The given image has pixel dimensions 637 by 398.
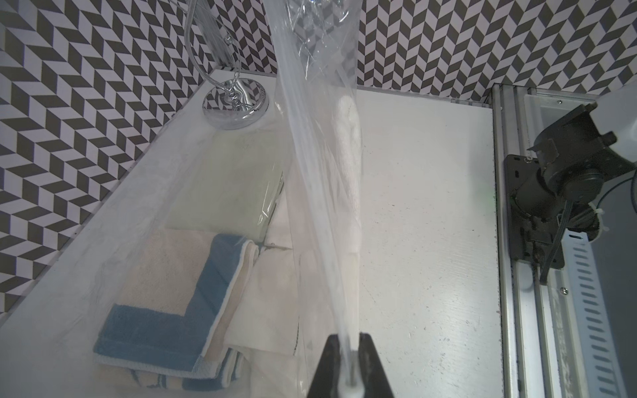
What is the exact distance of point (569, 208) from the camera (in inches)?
10.00

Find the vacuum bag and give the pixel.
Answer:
(320, 155)

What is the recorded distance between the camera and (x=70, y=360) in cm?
29.5

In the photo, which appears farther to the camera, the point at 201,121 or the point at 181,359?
the point at 201,121

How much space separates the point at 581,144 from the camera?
230 mm

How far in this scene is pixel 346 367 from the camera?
0.073 meters

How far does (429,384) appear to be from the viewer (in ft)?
0.874

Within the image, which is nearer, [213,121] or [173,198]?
[173,198]

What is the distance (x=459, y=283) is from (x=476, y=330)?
0.055 meters

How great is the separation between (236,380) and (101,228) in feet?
1.146

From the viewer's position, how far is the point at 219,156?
44.6cm

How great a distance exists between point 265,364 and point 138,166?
43.4 centimetres

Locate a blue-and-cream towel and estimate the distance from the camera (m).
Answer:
(165,310), 0.309 m

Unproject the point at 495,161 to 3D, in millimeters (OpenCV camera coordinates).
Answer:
(298, -76, 398)

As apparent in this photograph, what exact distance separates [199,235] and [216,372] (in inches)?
7.27

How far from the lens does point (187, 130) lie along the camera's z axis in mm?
488

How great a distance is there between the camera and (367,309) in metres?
0.306

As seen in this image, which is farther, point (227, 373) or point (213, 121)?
point (213, 121)

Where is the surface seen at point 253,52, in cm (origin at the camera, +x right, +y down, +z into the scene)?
(-20.0, -38.2, 59.0)

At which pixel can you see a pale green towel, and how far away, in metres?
(234,186), 0.405 metres
